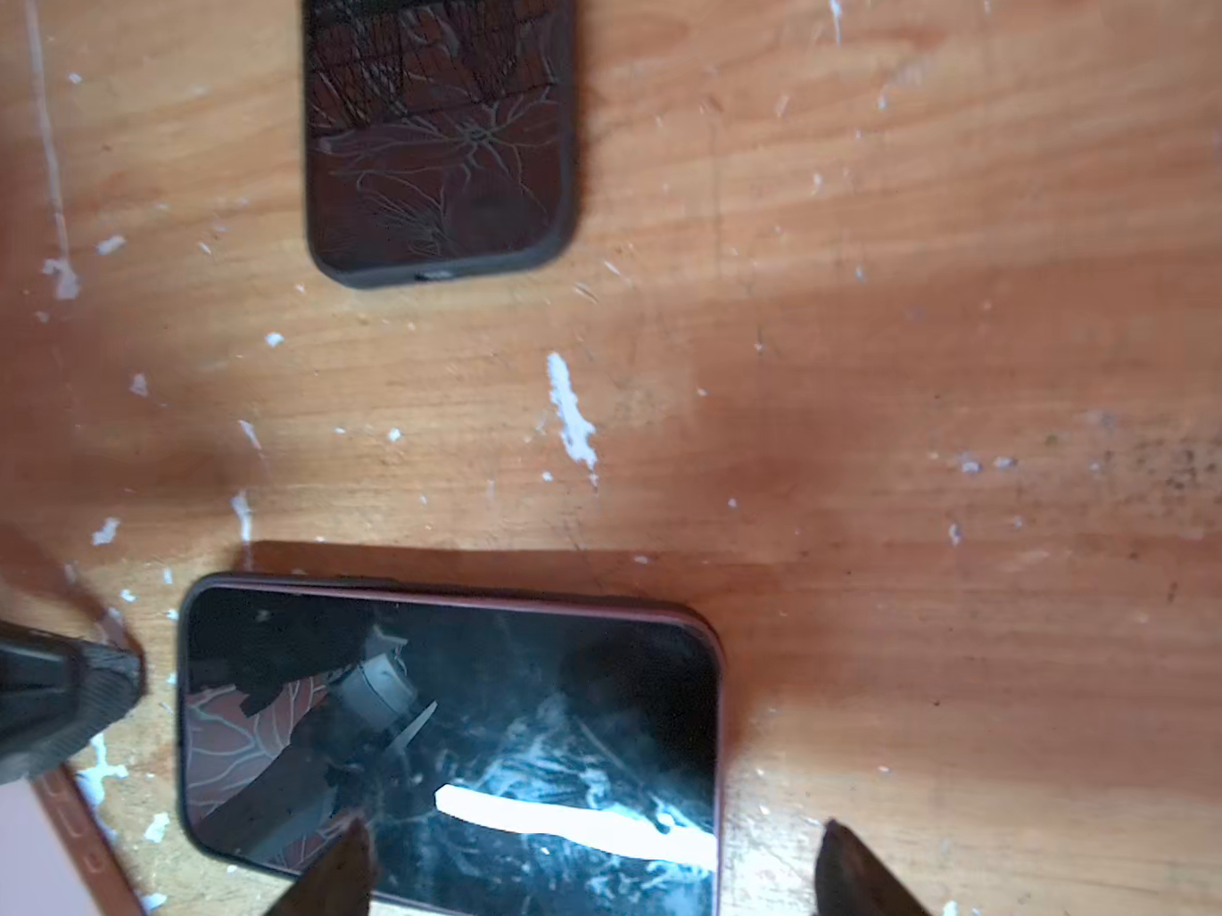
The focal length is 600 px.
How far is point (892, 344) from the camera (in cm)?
13.4
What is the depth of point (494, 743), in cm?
14.5
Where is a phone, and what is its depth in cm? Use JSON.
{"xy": [509, 724], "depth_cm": 14.4}
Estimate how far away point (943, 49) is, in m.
0.131
